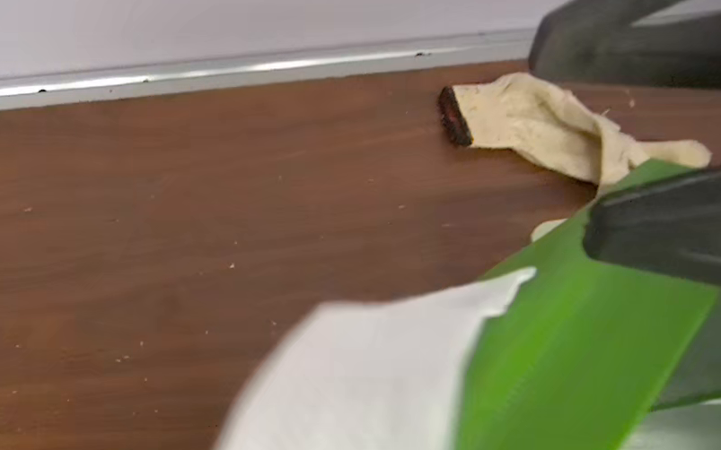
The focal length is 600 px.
The distance between the camera and the spot at pixel (150, 348) comes out to 402 mm.
From the viewpoint of this photo, the spot at pixel (226, 112) is 532 mm away.
The distance between the lens and the spot at pixel (29, 59) is 484 mm.
